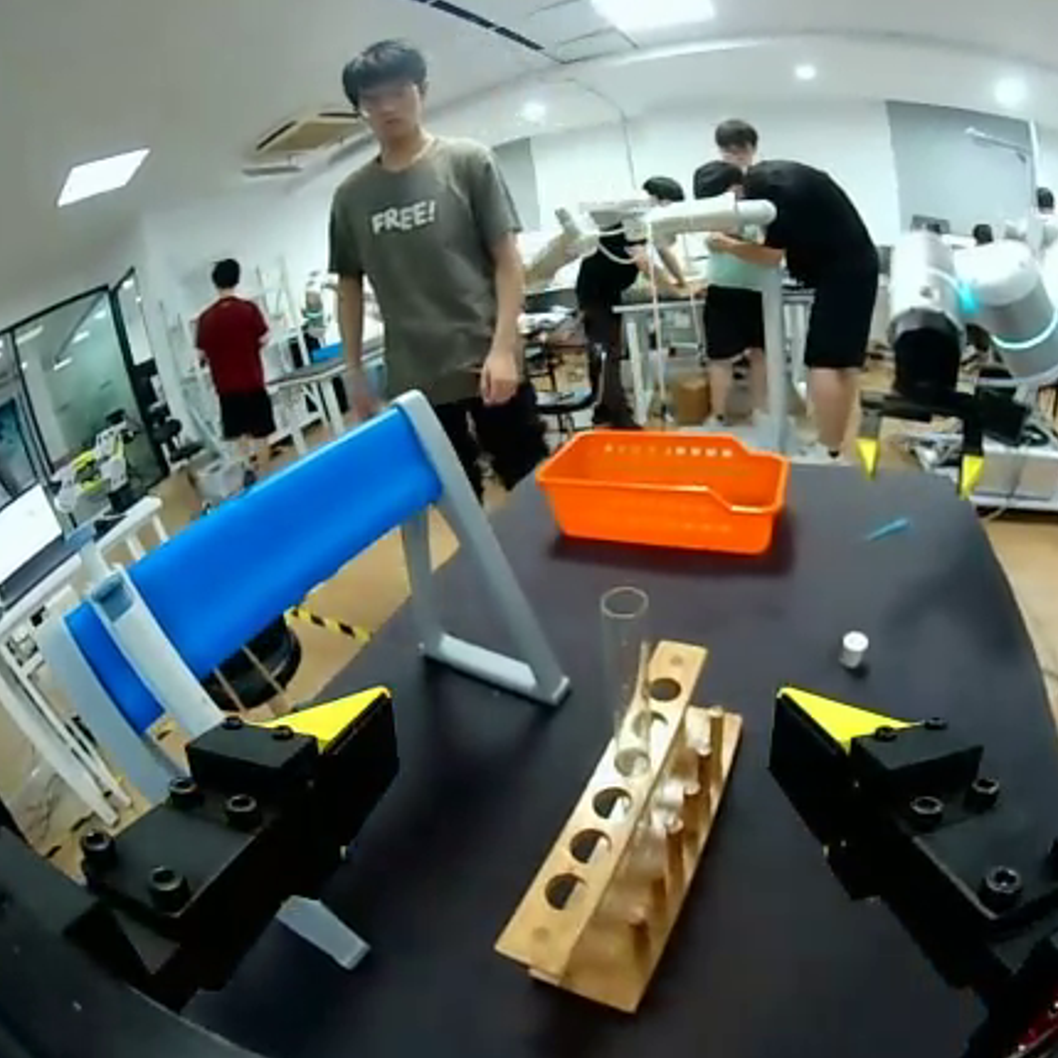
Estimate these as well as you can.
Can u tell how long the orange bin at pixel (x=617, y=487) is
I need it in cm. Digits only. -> 32.2
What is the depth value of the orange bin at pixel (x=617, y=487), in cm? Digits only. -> 59.5
